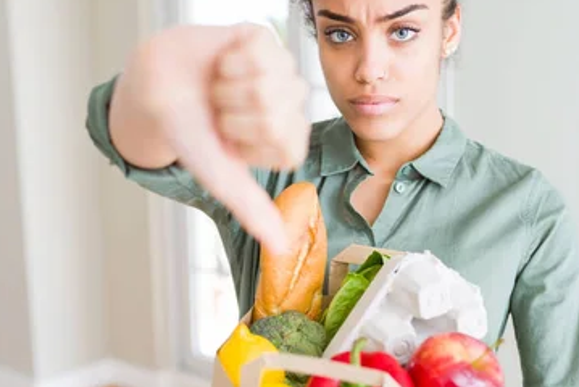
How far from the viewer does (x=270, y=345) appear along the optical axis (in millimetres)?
690

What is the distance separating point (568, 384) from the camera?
989mm

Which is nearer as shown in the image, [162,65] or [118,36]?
[162,65]

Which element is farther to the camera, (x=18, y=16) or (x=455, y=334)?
(x=18, y=16)

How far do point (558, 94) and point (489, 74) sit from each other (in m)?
0.19

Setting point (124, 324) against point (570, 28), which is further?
point (124, 324)

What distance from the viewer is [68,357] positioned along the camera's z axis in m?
3.75

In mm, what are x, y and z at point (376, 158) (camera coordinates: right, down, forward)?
(112, -45, 1135)

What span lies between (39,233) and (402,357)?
10.2 ft

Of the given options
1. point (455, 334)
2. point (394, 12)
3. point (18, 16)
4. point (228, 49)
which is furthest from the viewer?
point (18, 16)

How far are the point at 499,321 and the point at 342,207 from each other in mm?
239

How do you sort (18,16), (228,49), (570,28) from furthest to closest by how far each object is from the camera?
(18,16), (570,28), (228,49)

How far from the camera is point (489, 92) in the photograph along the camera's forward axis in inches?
87.2

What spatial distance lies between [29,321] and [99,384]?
1.41ft

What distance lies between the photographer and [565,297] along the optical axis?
1.01 metres

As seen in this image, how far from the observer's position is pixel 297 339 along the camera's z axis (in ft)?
2.41

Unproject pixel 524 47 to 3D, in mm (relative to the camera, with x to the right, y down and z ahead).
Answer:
(574, -357, 2137)

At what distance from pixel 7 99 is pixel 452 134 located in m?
2.76

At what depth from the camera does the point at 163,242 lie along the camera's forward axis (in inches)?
143

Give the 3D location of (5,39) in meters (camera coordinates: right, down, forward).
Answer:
(-1.07, -0.58, 3.49)

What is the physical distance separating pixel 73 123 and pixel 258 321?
10.1 feet

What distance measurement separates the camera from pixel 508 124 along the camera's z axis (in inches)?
86.1

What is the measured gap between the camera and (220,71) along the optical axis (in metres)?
0.53
